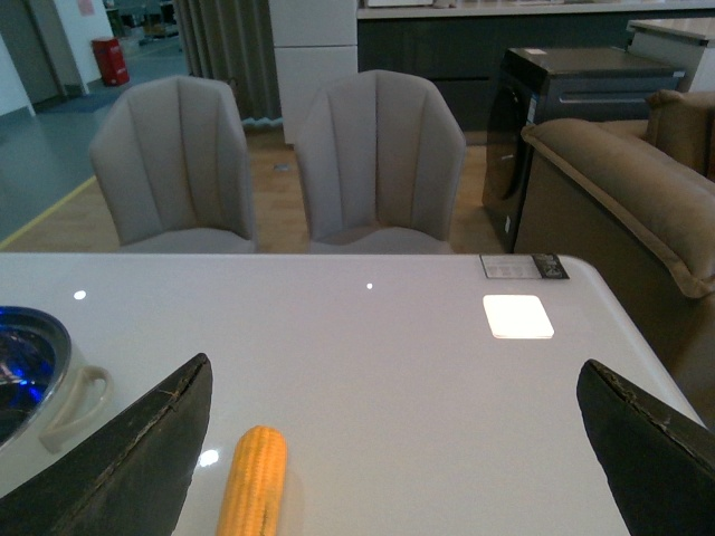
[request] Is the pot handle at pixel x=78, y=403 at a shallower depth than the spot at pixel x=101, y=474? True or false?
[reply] False.
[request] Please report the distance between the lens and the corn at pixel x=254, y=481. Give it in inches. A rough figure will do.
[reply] About 15 inches.
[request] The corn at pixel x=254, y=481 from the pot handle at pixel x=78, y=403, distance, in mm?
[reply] About 165 millimetres.
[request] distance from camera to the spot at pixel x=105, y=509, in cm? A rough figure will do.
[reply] About 6 centimetres.
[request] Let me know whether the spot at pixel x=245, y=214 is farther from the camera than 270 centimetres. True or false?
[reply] False.
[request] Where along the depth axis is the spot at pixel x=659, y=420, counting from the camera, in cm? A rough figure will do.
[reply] About 8 centimetres.
